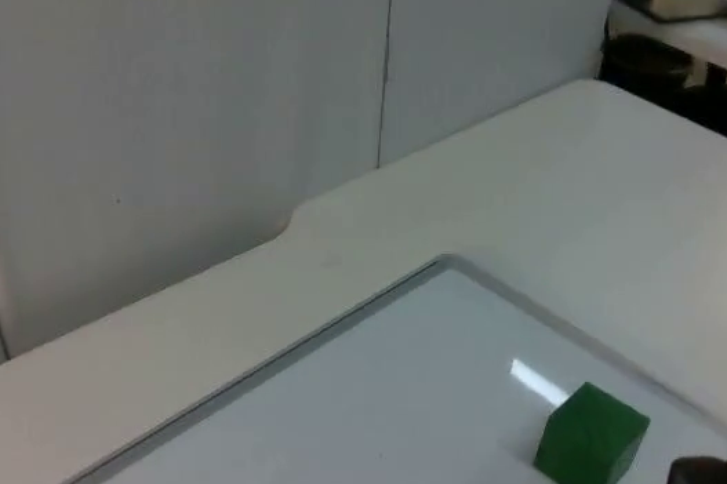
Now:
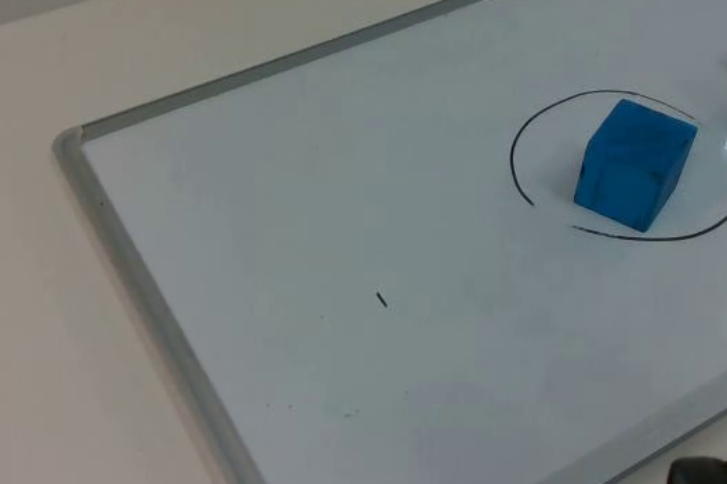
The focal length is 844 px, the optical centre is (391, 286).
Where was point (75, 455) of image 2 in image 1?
out of view
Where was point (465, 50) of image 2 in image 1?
[236, 466]
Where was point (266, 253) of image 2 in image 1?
out of view
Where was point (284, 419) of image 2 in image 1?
out of view
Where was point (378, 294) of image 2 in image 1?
out of view
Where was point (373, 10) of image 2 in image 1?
[123, 416]
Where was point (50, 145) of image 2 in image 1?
out of view
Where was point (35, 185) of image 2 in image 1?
out of view
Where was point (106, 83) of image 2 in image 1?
out of view
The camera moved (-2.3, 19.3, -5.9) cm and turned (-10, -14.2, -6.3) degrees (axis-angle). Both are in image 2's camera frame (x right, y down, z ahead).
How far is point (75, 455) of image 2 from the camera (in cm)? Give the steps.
Match in image 1: out of view, so can't triangulate
Depth by eye ≈ 42.6 cm
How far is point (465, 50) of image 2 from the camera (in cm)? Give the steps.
Match in image 1: (236, 466)
Lens distortion: small
With the camera's turn undone = (236, 466) rotated by (10, 14.2, 6.3) degrees = (438, 308)
Parallax in y = 308 - 50 = 258 px
Pixels from centre = 308 - 286 = 22 px
Depth = (focal length * move down - pixels from centre * move ahead) / parallax = (844 * 19.3 - 22 * (-5.9)) / 258 = (16289.2 - (-129.8)) / 258 = 16419 / 258 = 63.6 cm
